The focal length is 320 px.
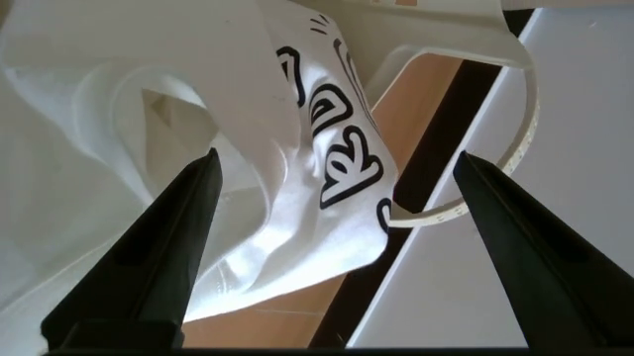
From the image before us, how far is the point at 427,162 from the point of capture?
0.773m

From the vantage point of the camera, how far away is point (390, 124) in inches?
28.40

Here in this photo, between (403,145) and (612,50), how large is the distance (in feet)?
1.350

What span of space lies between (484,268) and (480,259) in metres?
0.019

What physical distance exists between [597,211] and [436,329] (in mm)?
365

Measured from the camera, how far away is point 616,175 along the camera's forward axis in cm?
51.2

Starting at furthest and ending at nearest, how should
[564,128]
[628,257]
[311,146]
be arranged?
[564,128]
[628,257]
[311,146]

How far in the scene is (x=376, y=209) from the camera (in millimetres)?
165

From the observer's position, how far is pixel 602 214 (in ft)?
1.673

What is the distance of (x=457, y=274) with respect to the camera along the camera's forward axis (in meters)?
0.660

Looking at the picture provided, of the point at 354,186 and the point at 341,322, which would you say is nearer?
the point at 354,186

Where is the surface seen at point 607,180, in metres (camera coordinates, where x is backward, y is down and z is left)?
(-0.519, 0.001, -0.487)

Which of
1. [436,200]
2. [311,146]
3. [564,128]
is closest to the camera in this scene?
[311,146]

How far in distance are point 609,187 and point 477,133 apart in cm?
25.8

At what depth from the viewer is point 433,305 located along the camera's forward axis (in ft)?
2.225

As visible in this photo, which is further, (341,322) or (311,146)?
(341,322)

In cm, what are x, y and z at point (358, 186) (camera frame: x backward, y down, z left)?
(-16.3, 0.4, -2.3)

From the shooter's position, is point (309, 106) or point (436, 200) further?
point (436, 200)

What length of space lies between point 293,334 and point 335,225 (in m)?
0.698

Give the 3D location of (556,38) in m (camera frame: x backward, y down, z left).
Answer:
(-0.646, -0.293, -0.501)

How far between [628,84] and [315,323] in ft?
2.598

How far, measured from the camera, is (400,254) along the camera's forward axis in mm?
766

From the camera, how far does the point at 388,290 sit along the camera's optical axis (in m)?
0.771
